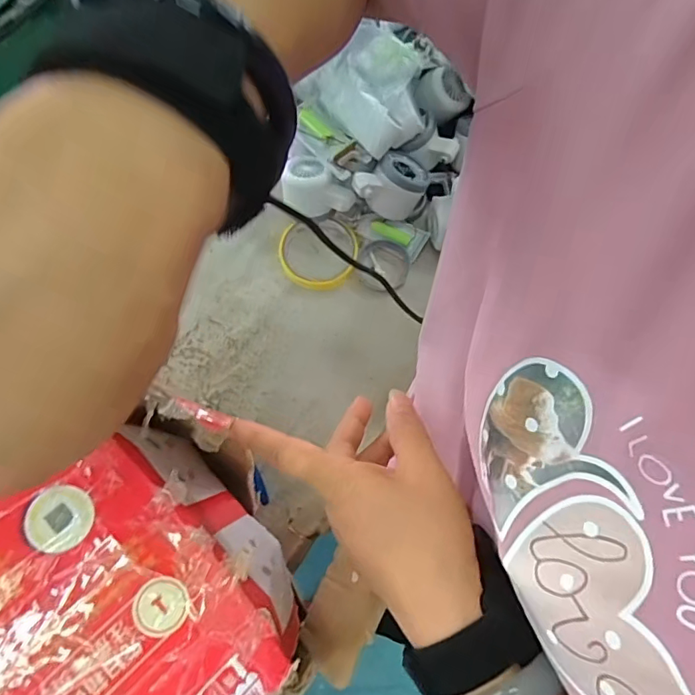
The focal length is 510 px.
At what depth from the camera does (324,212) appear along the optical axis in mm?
572

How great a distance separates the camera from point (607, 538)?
18.2cm

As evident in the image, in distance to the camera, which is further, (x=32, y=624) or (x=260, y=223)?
(x=260, y=223)

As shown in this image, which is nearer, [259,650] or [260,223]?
[259,650]

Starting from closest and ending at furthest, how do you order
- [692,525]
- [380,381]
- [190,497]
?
[692,525], [190,497], [380,381]

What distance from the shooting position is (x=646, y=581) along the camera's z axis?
16.7 cm

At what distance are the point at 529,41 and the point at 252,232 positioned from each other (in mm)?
456

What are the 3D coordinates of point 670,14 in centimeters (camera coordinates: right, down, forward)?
(9.3, -9.6, 14.7)

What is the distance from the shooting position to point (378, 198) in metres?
0.558

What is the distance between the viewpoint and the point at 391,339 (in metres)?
0.563

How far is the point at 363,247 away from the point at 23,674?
47.5cm

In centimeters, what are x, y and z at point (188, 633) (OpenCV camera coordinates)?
(-7.7, 13.8, 24.7)

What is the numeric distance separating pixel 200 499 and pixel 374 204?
0.376 meters

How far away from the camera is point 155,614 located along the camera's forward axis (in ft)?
0.813

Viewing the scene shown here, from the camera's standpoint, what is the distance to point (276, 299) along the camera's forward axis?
0.576 meters

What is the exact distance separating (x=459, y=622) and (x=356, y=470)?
0.269 feet

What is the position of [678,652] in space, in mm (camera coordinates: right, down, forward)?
(99, 91, 153)

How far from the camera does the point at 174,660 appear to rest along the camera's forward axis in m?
0.242

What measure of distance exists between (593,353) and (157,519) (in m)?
0.221

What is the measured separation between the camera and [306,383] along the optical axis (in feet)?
1.833

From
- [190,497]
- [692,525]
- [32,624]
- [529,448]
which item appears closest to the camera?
[692,525]

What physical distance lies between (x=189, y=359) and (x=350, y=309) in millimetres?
183

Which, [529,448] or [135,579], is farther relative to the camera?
[135,579]
